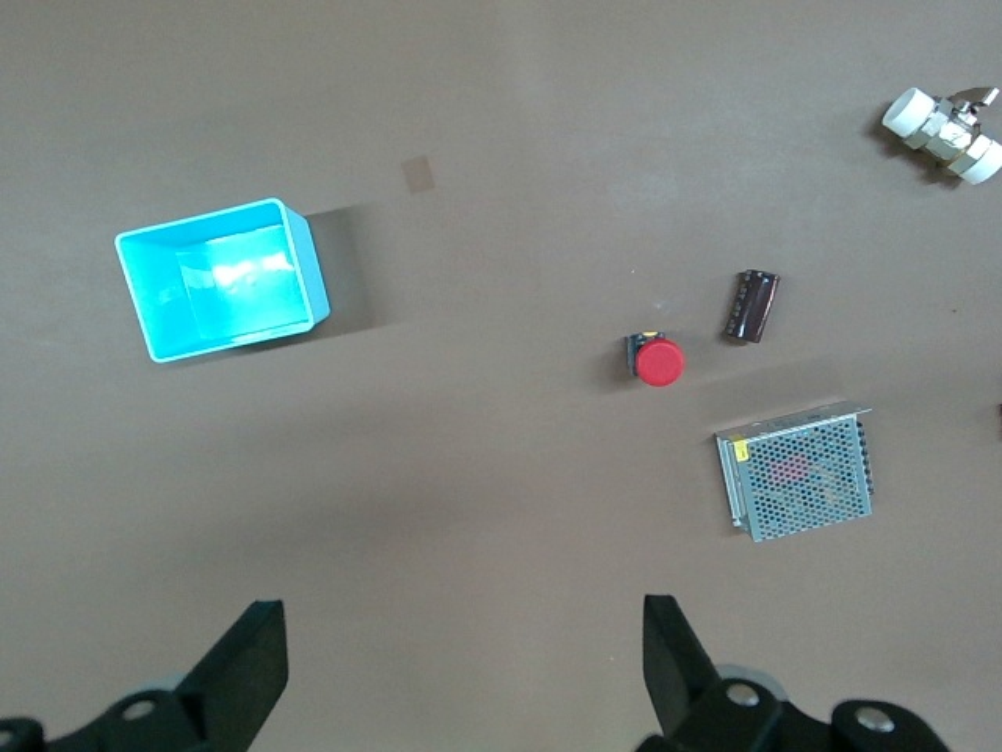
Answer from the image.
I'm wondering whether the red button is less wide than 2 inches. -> yep
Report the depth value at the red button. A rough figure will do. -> about 19 inches
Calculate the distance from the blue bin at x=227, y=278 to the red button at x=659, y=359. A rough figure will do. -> about 16 inches
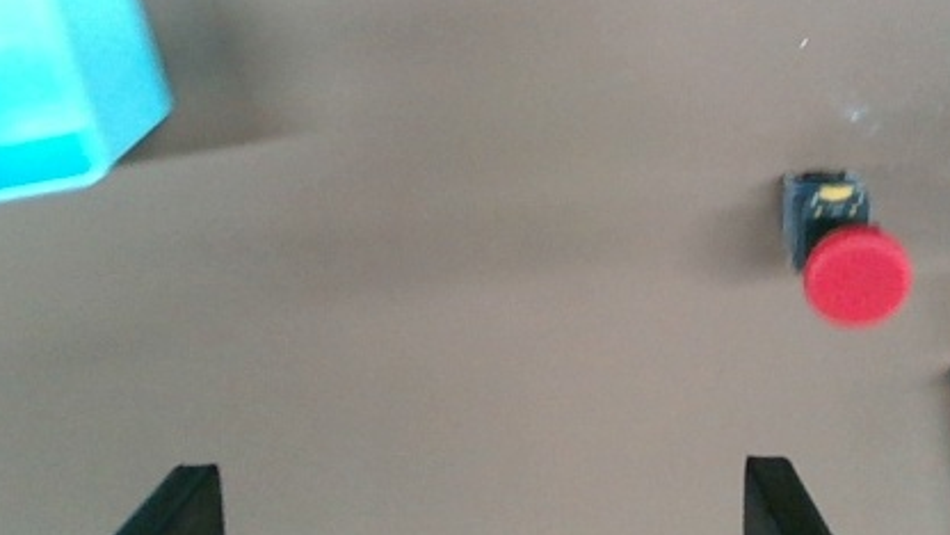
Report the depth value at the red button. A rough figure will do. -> about 13 inches
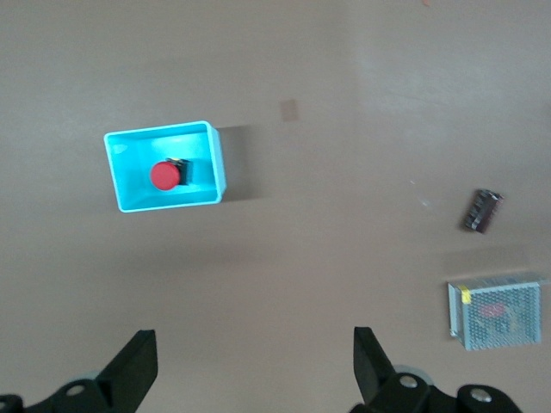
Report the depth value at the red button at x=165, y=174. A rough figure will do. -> about 17 inches
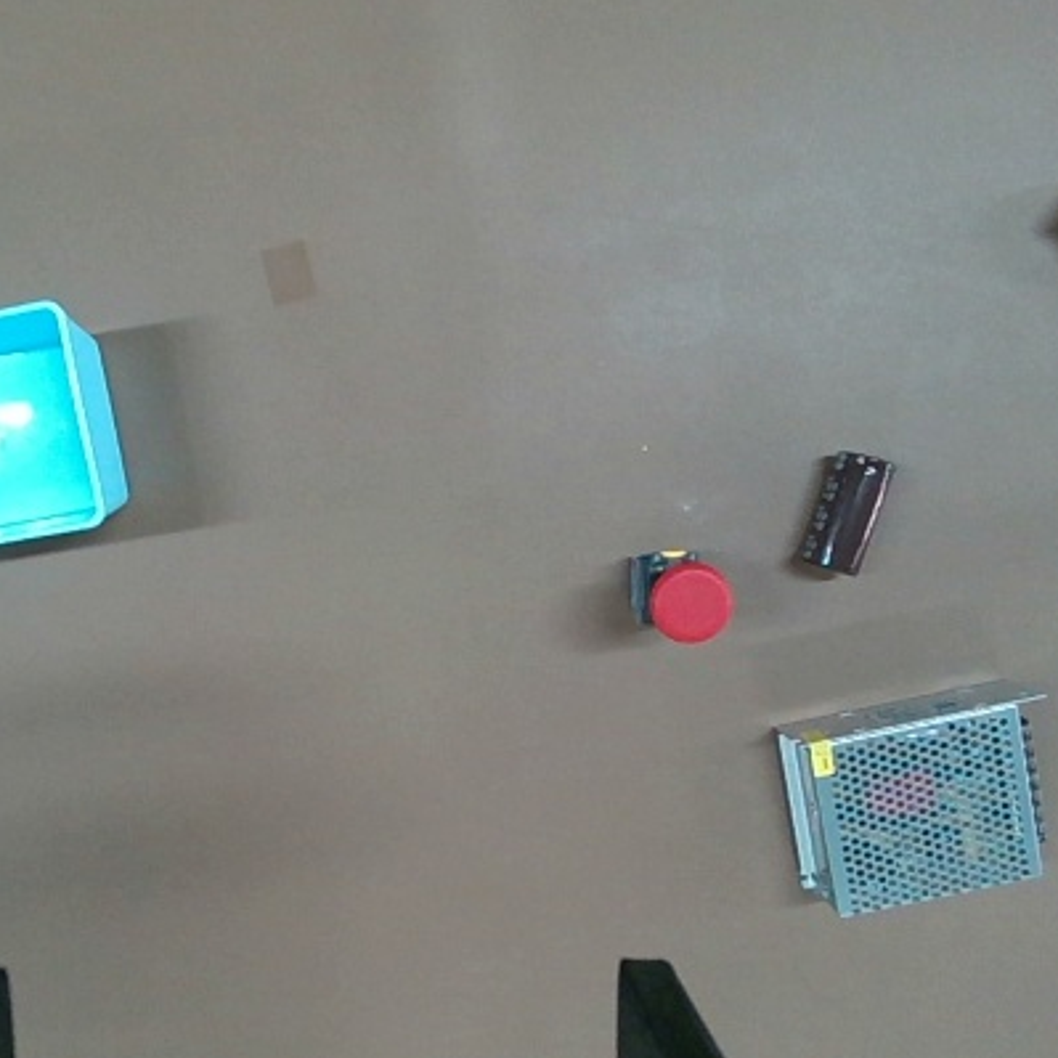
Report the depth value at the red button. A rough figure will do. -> about 19 inches
